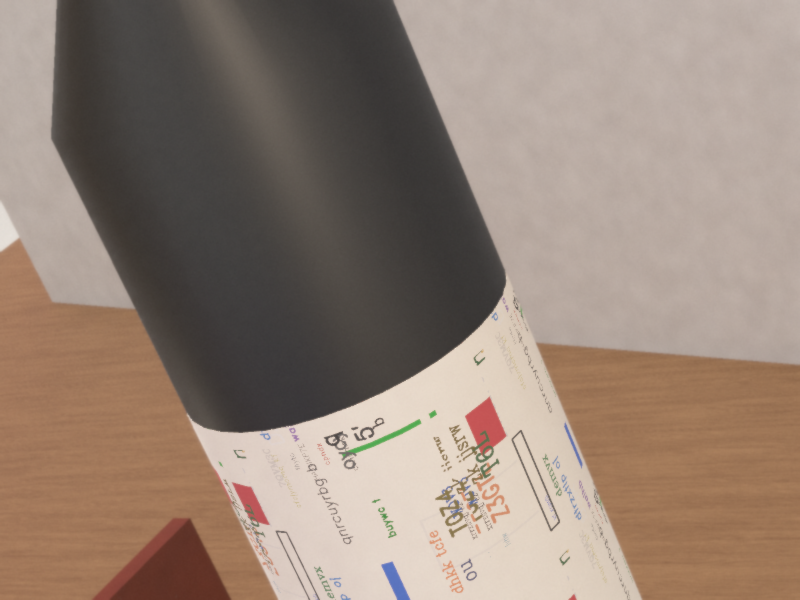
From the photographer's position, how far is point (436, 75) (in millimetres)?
4030

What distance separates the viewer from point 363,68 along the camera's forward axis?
44.6 centimetres

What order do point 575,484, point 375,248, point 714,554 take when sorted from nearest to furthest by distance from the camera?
point 375,248
point 575,484
point 714,554

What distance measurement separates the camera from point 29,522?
449.1cm

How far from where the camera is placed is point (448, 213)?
1.530 ft

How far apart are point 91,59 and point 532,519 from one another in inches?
6.04

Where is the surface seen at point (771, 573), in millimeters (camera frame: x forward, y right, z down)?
(3144, 591, 435)

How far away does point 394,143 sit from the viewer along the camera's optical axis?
0.452 metres

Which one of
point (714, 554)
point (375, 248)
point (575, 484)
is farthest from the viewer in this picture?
point (714, 554)

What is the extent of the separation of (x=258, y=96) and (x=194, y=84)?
14mm

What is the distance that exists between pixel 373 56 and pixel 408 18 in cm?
358.3

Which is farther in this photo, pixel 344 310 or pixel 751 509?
pixel 751 509

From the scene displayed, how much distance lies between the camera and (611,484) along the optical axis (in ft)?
11.813

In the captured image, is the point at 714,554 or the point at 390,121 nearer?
the point at 390,121

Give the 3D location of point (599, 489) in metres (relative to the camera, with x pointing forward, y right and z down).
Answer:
(3.601, 0.363, 0.345)

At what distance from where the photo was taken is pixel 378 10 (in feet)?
1.490

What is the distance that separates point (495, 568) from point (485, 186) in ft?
11.973

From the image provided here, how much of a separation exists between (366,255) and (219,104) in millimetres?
49

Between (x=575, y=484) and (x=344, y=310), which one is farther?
(x=575, y=484)

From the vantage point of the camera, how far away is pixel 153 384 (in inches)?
195.38

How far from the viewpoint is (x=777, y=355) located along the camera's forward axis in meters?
3.757

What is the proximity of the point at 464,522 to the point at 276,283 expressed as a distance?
3.01 inches

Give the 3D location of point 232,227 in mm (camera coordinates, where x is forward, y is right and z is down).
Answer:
(443, -37, -16)
